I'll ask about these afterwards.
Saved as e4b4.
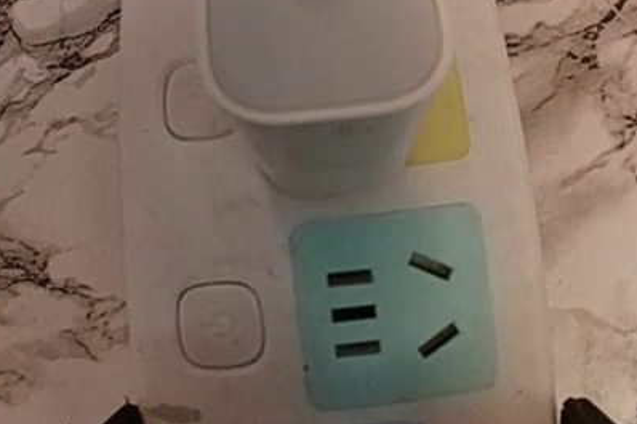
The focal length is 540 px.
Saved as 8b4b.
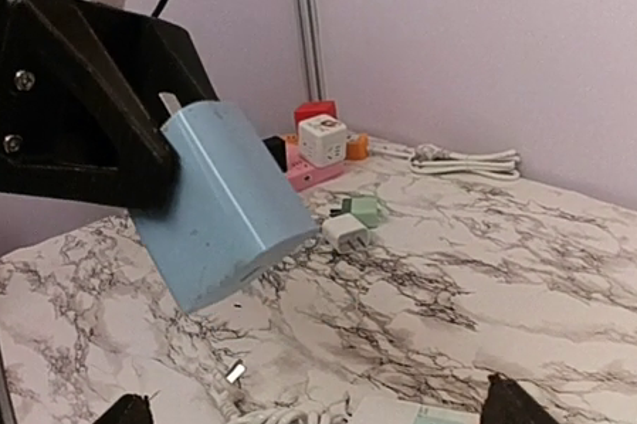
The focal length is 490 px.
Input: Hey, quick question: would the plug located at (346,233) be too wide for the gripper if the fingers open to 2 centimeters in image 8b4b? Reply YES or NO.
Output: YES
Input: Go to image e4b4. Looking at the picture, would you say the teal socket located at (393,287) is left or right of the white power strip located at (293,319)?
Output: right
